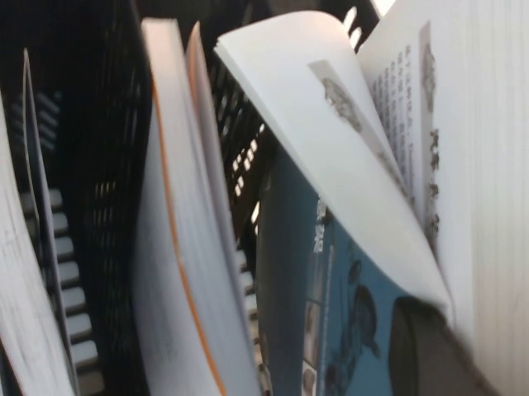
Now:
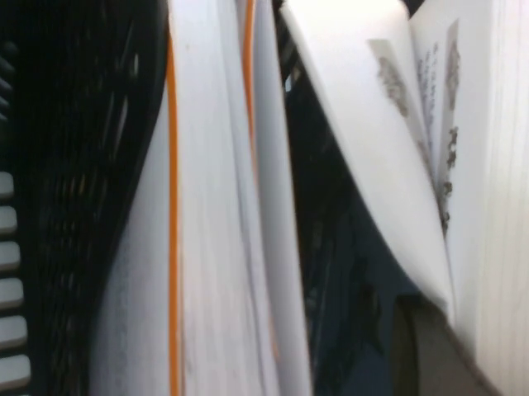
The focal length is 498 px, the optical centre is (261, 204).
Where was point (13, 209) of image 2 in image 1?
[64, 214]
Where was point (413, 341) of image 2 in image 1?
on the gripper
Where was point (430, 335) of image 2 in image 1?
on the gripper
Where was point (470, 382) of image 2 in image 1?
on the gripper
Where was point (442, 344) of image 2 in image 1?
on the gripper
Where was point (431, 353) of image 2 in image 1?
on the gripper
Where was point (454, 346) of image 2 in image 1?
on the gripper
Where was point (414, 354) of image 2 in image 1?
on the gripper
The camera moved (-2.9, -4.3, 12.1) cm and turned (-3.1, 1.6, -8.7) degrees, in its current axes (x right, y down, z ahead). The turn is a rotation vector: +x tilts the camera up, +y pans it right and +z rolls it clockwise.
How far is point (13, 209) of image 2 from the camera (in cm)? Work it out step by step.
In image 1: (64, 214)
Lens distortion: small
Without the rotation = (64, 214) rotated by (3.1, -1.6, 8.7) degrees = (50, 156)
Parallax in y = 156 - 209 = -53 px
Pixels from centre = 156 - 204 = -48 px
Depth = (focal length * move down - pixels from centre * move ahead) / parallax = (498 * (-4.3) - (-48) * 12.1) / (-53) = (-2141.4 - (-580.8)) / (-53) = -1560.6 / (-53) = 29.4 cm
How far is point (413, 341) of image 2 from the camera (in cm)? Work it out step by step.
In image 1: it moves with the camera, so can't triangulate
Estimated depth ~ 9.1 cm
